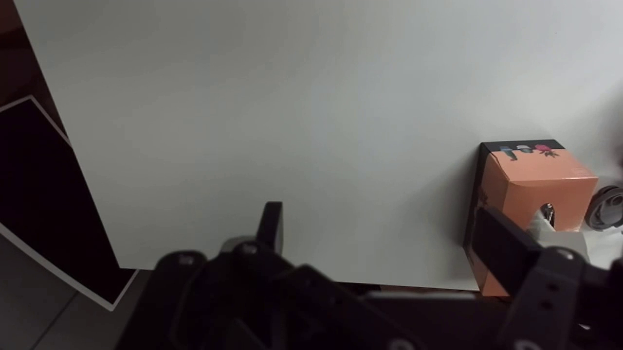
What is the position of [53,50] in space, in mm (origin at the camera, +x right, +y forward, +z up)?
(-413, 569, 202)

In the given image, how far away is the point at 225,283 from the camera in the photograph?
112mm

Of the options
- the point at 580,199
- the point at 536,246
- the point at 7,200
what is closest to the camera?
the point at 536,246

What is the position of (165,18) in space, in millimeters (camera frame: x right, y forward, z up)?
(-218, 529, 235)

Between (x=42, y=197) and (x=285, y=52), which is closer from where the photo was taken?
(x=285, y=52)

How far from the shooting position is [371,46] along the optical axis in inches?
20.85

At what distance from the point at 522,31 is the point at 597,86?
6.04 inches

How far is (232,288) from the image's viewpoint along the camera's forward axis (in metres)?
0.114

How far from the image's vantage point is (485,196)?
583 millimetres

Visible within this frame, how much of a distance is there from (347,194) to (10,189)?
1123 mm

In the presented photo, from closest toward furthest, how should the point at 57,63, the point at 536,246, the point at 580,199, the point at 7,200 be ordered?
the point at 536,246 → the point at 580,199 → the point at 57,63 → the point at 7,200

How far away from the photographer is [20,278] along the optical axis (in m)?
1.203

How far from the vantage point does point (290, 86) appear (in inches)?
22.47

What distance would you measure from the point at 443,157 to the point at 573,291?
55.6cm

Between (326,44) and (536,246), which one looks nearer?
(536,246)

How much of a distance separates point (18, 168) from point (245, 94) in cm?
104.4

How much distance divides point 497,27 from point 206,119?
47.0cm

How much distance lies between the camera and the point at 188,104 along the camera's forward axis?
0.600m

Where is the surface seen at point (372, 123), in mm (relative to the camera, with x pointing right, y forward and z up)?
(99, 594, 89)

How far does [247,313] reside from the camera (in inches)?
4.59

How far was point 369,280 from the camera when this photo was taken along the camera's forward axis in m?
0.797

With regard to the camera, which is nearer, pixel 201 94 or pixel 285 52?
pixel 285 52

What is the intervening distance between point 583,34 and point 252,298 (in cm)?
60.4
